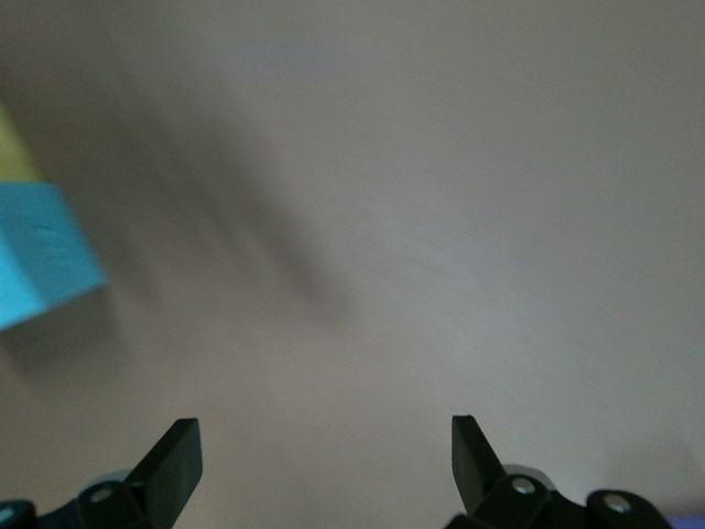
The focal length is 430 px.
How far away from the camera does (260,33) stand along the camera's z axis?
22.5 centimetres

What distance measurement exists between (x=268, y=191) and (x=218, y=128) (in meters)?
0.04

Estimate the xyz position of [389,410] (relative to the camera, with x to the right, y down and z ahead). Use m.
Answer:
(0.022, 0.093, 0.274)

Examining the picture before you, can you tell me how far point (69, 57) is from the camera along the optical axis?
8.50 inches

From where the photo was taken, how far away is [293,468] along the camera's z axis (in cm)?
27.3

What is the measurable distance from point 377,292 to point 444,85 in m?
0.13

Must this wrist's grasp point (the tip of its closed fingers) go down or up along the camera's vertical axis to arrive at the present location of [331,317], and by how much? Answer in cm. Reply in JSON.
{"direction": "up", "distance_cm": 2.9}

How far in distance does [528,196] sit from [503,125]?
0.05 metres

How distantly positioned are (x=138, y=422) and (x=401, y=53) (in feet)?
0.87

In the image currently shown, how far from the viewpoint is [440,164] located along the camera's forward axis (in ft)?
0.82

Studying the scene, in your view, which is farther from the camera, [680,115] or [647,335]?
[647,335]

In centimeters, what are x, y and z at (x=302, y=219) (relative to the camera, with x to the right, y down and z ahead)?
(-3.0, -2.7, 24.5)

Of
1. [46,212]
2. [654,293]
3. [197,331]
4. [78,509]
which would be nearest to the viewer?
[78,509]

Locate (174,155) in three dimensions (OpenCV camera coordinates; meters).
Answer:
(-0.098, -0.060, 0.230)

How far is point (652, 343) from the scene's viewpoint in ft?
0.95

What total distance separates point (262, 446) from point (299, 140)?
18.8 cm

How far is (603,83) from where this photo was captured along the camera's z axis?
25.2 cm

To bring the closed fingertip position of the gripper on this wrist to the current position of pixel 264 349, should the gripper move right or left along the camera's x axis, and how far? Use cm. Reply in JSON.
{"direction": "left", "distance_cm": 4.3}

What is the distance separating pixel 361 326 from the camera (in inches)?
10.30

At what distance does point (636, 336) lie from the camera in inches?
11.31

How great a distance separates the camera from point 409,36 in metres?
0.23

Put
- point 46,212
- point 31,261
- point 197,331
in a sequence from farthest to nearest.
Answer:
point 197,331 → point 46,212 → point 31,261

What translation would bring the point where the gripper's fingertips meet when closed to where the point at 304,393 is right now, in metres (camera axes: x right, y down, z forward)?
(-0.020, 0.020, 0.101)

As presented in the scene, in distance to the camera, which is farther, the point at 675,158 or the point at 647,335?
the point at 647,335

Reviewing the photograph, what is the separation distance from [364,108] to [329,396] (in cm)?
17.3

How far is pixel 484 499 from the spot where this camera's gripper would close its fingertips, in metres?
0.08

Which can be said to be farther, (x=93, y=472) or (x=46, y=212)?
(x=93, y=472)
